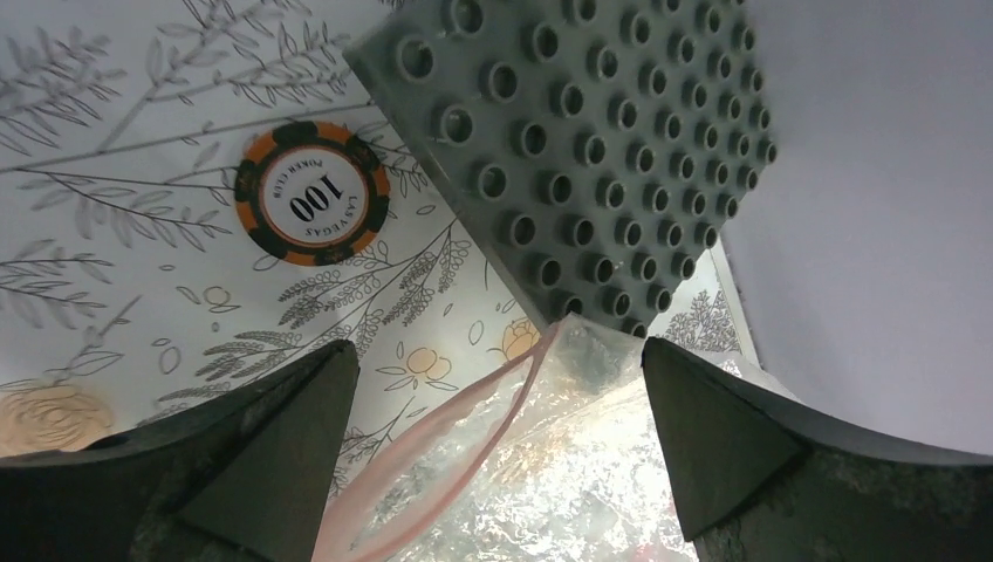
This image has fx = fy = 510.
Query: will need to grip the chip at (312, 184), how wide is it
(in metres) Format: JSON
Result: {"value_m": 0.039}
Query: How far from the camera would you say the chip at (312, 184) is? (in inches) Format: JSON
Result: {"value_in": 5.3}
